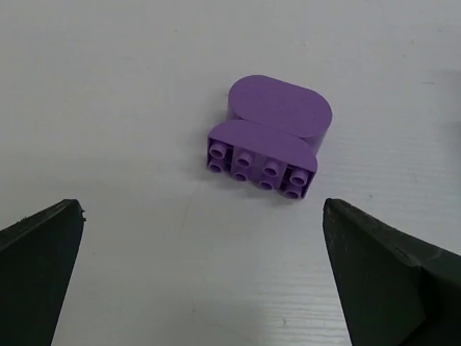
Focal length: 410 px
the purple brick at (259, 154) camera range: 226 mm.
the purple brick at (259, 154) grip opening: 34 mm.
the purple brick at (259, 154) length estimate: 63 mm.
